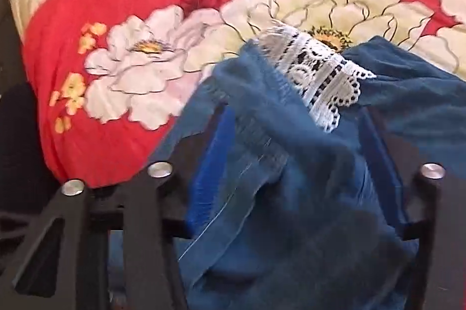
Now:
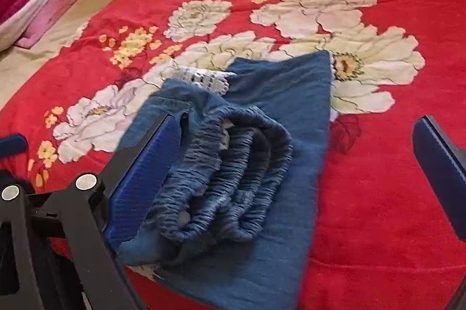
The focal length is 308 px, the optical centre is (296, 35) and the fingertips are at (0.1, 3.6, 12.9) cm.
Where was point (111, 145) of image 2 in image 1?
[154, 117]
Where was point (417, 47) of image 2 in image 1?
out of view
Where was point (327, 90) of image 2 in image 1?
out of view
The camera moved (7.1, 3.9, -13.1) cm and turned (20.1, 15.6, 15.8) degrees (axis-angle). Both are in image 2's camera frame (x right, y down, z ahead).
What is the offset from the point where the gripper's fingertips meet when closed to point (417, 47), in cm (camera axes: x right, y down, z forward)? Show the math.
Match in image 1: out of view, so can't triangulate
Depth by eye ≈ 31.0 cm
Right of the camera ≈ 12.9 cm
Down from the camera ≈ 1.2 cm
From the fingertips = (right, down, depth) - fingertips = (12.9, 1.2, 31.0) - (0.1, 3.6, 12.9) = (12.8, -2.4, 18.1) cm
Is that point where the fingertips would close? no
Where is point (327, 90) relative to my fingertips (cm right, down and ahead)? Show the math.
Match in image 1: out of view, so can't triangulate
Depth by eye ≈ 25.9 cm
Right of the camera = (x - centre x) · depth / focal length = (327 - 296) · 25.9 / 308 = 2.6 cm
Down from the camera = (y - centre y) · depth / focal length = (90 - 35) · 25.9 / 308 = 4.6 cm
From the fingertips = (right, down, depth) - fingertips = (2.6, 4.6, 25.9) - (0.1, 3.6, 12.9) = (2.5, 1.0, 13.0) cm
Is that point where the fingertips would close? no
